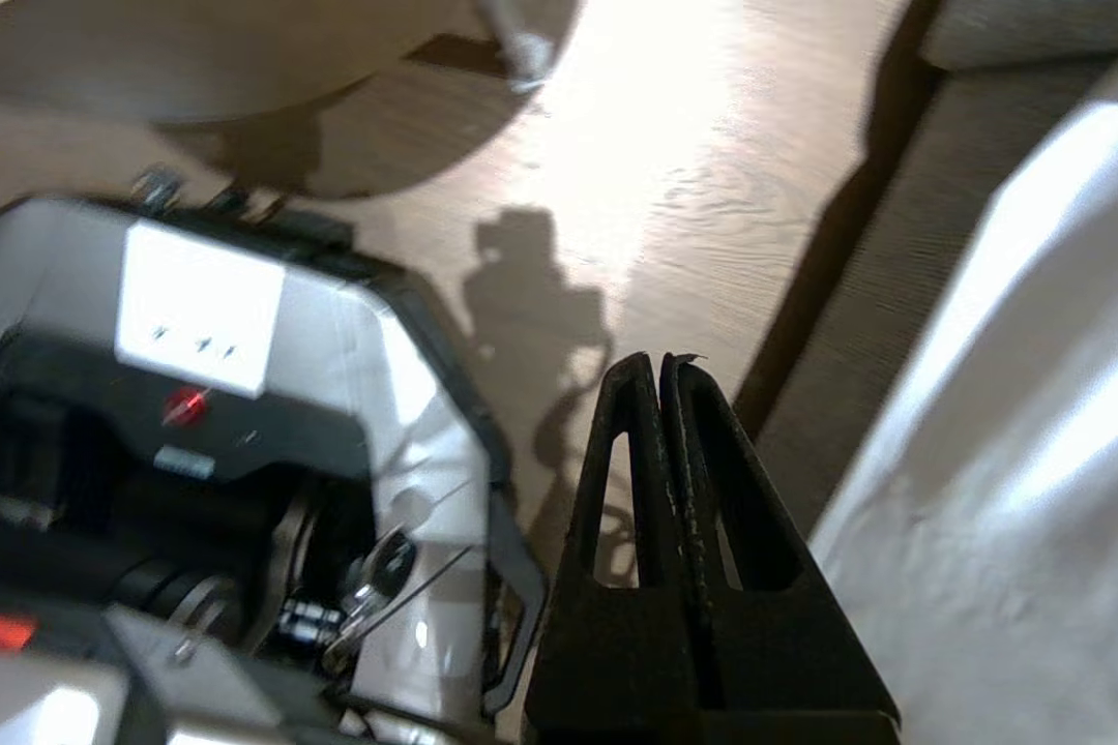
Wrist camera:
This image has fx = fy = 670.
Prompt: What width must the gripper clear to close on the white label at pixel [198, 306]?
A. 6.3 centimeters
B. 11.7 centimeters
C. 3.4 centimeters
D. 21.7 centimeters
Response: B. 11.7 centimeters

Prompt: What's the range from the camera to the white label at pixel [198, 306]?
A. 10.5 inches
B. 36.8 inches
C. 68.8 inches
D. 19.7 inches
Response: D. 19.7 inches

